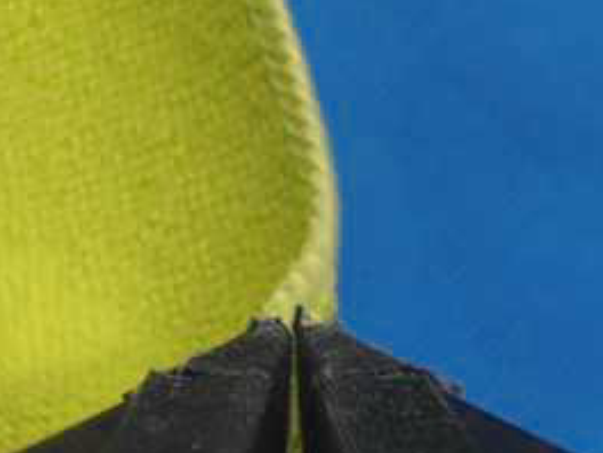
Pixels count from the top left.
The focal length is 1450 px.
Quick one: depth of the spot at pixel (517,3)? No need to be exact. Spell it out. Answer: Twenty-five centimetres
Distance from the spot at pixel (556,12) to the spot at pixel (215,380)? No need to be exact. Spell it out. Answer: Fourteen centimetres
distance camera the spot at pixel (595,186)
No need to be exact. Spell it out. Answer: Twenty-four centimetres
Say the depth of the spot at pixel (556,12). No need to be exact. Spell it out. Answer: Twenty-five centimetres
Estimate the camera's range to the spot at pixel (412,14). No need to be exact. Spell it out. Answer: Twenty-five centimetres
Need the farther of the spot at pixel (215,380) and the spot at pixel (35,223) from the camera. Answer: The spot at pixel (35,223)
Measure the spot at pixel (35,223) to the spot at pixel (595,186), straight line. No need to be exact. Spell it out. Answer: Nine centimetres
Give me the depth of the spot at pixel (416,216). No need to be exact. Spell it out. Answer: Twenty-three centimetres
